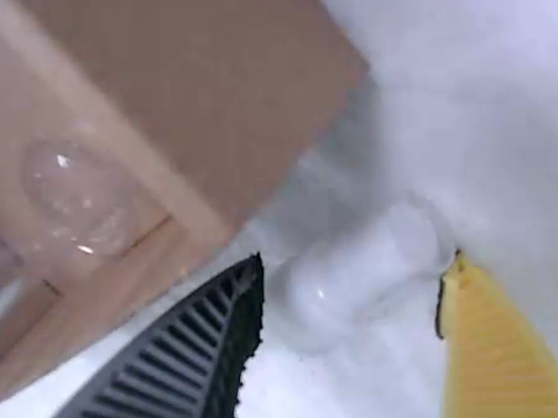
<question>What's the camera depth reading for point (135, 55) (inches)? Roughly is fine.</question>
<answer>Roughly 3 inches</answer>
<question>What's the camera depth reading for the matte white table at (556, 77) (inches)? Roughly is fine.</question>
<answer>Roughly 4 inches</answer>
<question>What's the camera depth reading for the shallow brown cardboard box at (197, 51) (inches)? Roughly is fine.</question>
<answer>Roughly 3 inches</answer>
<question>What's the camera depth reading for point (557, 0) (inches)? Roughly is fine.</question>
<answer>Roughly 3 inches</answer>
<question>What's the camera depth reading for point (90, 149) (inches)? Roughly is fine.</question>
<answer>Roughly 6 inches</answer>
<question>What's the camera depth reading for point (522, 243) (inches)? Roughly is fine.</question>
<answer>Roughly 4 inches</answer>
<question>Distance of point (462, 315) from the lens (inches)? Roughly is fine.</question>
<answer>Roughly 4 inches</answer>
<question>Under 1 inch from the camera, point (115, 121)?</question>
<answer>No</answer>
